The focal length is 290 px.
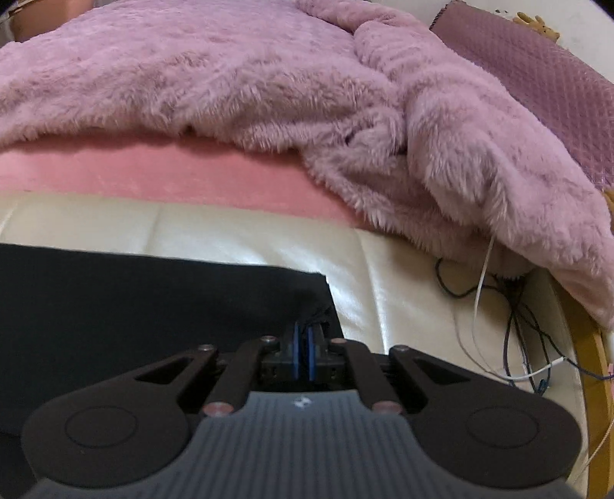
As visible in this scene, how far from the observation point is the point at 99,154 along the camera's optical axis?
260 millimetres

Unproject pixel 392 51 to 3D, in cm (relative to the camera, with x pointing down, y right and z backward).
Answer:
(-30.5, 13.1, -32.6)

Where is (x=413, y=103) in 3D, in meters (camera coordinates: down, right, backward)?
(-0.147, 0.103, -0.228)

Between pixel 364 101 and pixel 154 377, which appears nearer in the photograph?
pixel 154 377

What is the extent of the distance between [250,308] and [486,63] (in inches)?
63.74

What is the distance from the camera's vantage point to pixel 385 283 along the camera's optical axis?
0.845 feet

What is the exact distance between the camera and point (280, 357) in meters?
0.094

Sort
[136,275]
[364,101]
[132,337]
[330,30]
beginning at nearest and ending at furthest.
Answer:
[132,337] → [136,275] → [364,101] → [330,30]

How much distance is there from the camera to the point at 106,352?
0.138 metres

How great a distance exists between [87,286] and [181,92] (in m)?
0.219

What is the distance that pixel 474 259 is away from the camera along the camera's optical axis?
0.284 metres

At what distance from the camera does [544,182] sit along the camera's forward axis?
17.9 cm

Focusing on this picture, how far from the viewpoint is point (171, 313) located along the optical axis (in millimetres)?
165

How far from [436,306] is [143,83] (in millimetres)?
389

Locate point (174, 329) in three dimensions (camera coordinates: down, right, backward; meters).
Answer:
(0.043, -0.079, -0.161)

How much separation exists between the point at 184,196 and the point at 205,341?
6.64 inches

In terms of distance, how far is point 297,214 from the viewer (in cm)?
29.0

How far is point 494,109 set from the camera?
194mm

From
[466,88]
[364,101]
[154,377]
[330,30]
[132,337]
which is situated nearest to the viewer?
[154,377]

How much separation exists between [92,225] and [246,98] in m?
0.197

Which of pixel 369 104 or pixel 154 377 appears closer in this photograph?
pixel 154 377

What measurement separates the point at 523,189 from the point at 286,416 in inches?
9.00

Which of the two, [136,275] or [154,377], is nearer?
[154,377]
